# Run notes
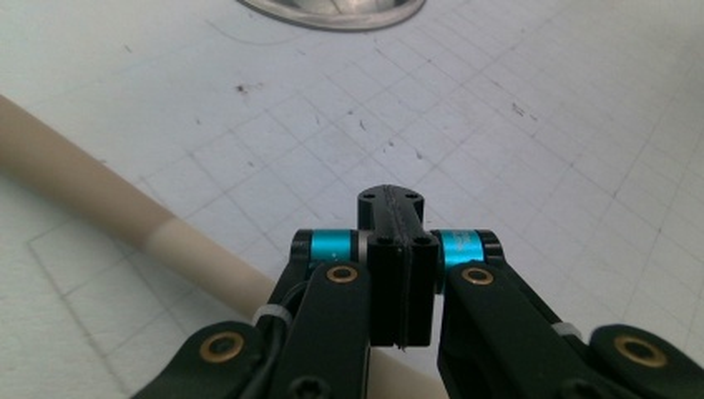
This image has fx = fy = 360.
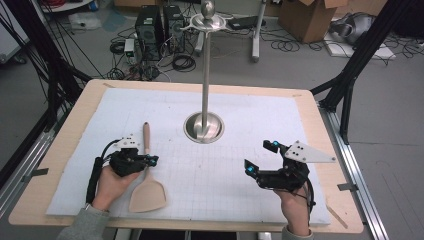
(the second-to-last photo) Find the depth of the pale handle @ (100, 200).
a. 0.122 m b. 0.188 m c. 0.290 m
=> a
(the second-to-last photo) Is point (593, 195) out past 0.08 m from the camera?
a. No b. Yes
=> b
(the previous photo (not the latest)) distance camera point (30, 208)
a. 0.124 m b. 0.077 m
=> a
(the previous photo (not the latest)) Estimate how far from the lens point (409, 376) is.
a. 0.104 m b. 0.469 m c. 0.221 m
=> a
